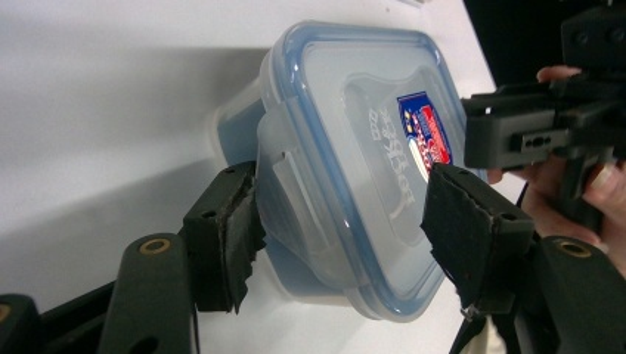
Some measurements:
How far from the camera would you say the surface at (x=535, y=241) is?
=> about 6.7 centimeters
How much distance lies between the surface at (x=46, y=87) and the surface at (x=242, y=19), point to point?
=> about 8.5 centimeters
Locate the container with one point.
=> (x=347, y=155)
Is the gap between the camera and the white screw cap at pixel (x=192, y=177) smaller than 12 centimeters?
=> not found
